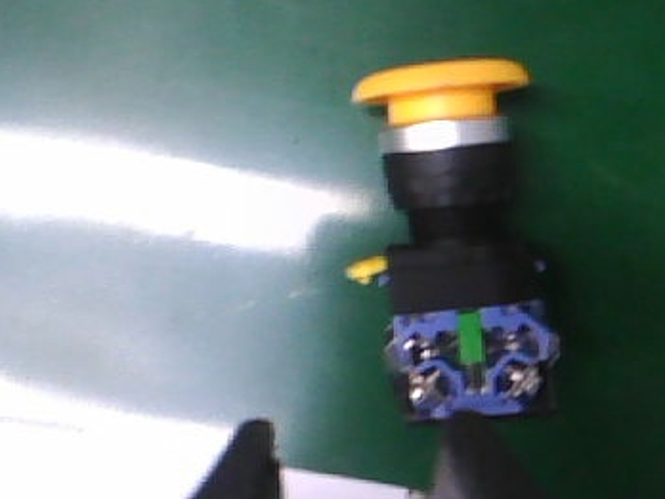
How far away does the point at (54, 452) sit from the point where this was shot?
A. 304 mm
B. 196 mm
A
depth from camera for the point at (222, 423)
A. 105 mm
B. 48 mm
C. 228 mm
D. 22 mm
C
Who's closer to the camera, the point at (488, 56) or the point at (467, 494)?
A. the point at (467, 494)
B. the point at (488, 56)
A
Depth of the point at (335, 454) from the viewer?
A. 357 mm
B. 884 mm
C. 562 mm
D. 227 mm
D
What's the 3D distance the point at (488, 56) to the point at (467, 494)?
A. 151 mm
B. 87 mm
A
